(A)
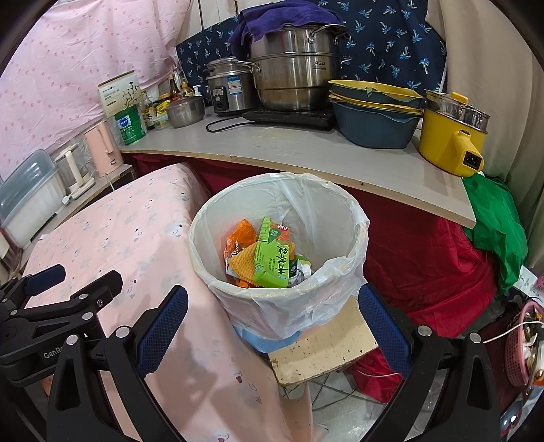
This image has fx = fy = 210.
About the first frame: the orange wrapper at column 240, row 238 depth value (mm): 384
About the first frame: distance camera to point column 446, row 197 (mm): 268
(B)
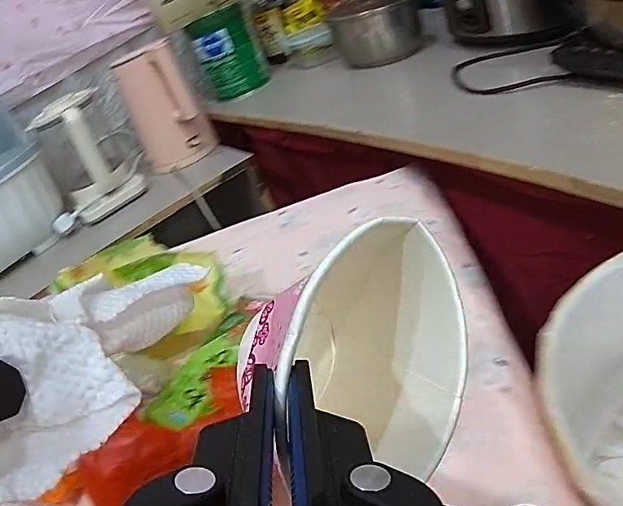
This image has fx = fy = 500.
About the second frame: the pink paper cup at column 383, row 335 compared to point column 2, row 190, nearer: pink paper cup at column 383, row 335
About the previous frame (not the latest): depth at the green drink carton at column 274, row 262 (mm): 321
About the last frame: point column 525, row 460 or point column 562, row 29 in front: point column 525, row 460
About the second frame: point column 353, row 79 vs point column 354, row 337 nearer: point column 354, row 337
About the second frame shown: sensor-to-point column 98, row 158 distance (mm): 837
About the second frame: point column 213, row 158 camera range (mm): 935
